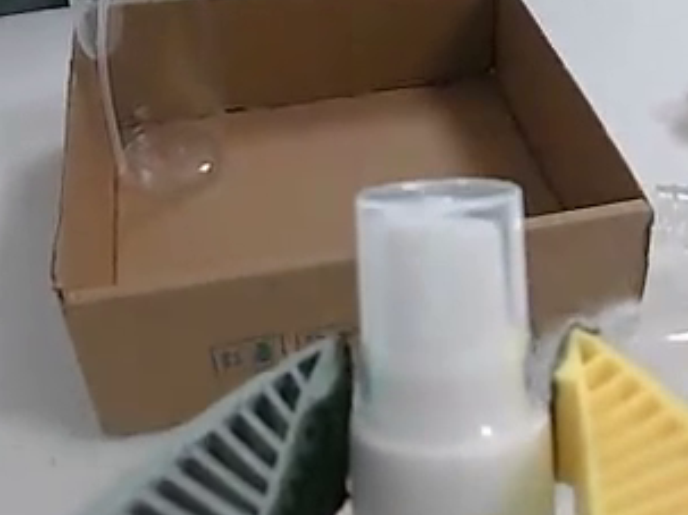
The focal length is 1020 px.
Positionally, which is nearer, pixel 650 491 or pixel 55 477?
pixel 650 491

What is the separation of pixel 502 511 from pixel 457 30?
289 millimetres

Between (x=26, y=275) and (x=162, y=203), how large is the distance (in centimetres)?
5.0

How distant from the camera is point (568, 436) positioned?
0.116 metres

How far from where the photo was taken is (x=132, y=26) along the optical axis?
12.97 inches

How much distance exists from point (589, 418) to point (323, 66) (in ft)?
0.965

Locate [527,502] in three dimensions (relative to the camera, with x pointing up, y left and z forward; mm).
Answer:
(-27, -21, 118)

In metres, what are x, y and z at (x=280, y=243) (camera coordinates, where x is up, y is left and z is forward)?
(0.005, 0.021, 0.352)

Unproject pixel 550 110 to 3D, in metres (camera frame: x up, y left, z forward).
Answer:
(0.049, -0.070, 0.338)

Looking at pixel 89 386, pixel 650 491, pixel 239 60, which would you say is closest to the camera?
pixel 650 491

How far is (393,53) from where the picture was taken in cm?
38.8

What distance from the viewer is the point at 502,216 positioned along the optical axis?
0.111 meters

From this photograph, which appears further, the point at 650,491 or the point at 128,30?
the point at 128,30

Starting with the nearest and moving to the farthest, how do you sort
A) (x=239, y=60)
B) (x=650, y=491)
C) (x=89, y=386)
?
(x=650, y=491), (x=89, y=386), (x=239, y=60)

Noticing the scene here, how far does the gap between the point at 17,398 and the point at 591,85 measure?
0.780 feet

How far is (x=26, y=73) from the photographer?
0.440 meters

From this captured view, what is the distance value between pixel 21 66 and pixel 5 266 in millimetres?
123

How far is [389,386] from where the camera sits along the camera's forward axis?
115 millimetres

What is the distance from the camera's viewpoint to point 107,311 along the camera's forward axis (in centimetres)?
26.3

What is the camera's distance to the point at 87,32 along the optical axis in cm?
33.0

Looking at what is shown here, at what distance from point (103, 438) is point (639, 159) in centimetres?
20.4

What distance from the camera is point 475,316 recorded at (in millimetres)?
112

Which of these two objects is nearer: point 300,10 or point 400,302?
point 400,302
